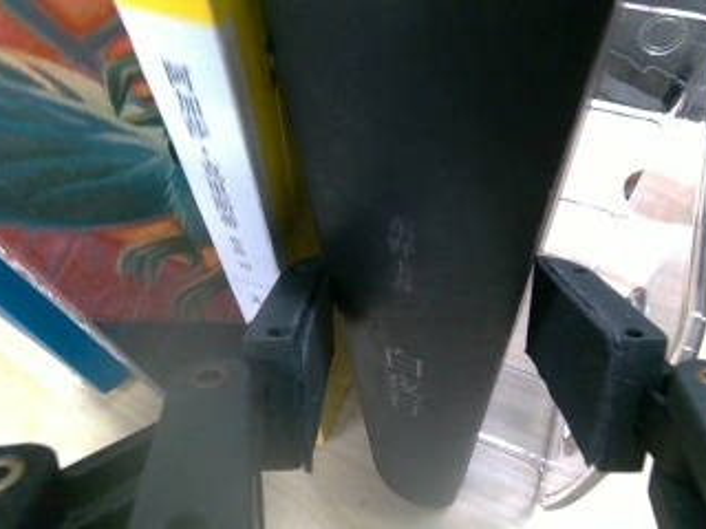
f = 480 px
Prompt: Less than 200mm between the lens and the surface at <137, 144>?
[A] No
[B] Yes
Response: B

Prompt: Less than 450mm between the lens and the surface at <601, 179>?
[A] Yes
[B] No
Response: A

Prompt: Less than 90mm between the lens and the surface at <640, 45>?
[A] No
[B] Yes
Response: A

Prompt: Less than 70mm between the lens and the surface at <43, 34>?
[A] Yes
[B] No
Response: B

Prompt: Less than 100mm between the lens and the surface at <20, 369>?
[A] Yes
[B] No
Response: B

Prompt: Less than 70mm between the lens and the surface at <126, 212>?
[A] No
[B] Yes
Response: A

